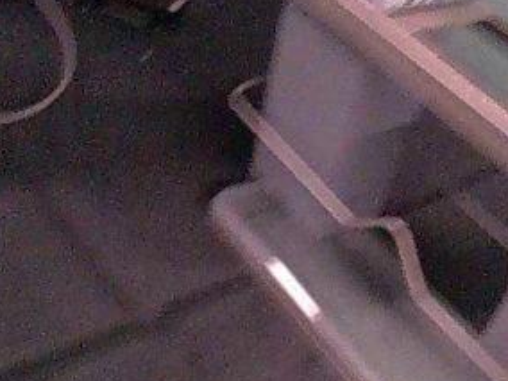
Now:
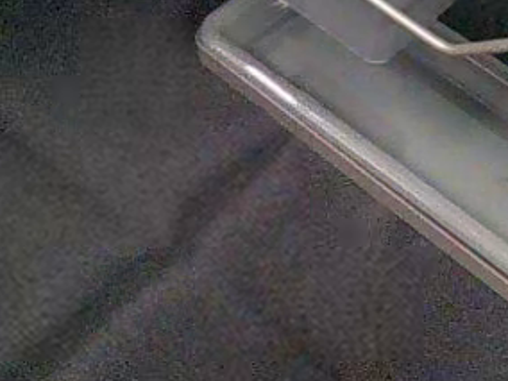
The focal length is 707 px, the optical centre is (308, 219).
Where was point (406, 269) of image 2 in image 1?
[304, 378]
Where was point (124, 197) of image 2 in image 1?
[130, 285]
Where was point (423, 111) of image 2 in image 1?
[343, 282]
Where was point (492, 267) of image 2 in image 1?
out of view
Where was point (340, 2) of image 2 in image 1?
[301, 193]
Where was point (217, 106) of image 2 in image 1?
[210, 248]
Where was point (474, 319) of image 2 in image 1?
out of view
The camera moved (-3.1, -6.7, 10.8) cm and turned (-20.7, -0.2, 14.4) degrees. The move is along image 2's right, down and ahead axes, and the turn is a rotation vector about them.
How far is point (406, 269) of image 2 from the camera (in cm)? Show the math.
In image 1: (304, 378)
Lens distortion: small
With the camera's turn undone = (304, 378) rotated by (20.7, 0.2, -14.4) degrees = (314, 118)
Shift in y = 118 - 269 = -151 px
Pixels from centre = 118 - 219 = -101 px
Depth = (focal length * move down - pixels from centre * move ahead) / shift = (707 * (-6.7) - (-101) * 10.8) / (-151) = (-4736.9 - (-1090.8)) / (-151) = -3646.1 / (-151) = 24.1 cm
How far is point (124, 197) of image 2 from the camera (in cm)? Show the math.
In image 1: (130, 285)
Lens distortion: small
With the camera's turn undone = (130, 285) rotated by (20.7, 0.2, -14.4) degrees = (119, 71)
Shift in y = 71 - 197 = -126 px
Pixels from centre = 71 - 219 = -148 px
Depth = (focal length * move down - pixels from centre * move ahead) / shift = (707 * (-6.7) - (-148) * 10.8) / (-126) = (-4736.9 - (-1598.4)) / (-126) = -3138.5 / (-126) = 24.9 cm
